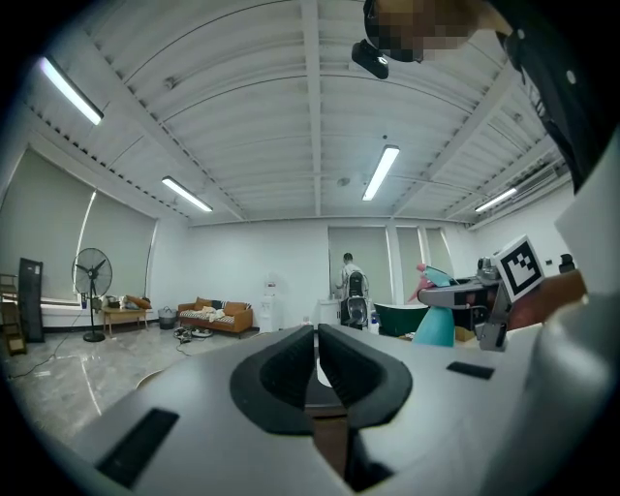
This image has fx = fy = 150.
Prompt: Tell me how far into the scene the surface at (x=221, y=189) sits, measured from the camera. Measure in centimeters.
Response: ~244.1 centimeters.

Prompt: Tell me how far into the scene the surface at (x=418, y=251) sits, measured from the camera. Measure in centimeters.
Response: ~334.9 centimeters.

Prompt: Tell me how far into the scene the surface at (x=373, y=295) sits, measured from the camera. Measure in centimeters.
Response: ~318.9 centimeters.

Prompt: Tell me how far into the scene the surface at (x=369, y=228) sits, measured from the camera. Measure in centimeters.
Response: ~352.7 centimeters.

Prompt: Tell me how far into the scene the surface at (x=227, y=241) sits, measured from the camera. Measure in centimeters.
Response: ~348.0 centimeters.

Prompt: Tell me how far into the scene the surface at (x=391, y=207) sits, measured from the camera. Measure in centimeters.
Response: ~327.7 centimeters.

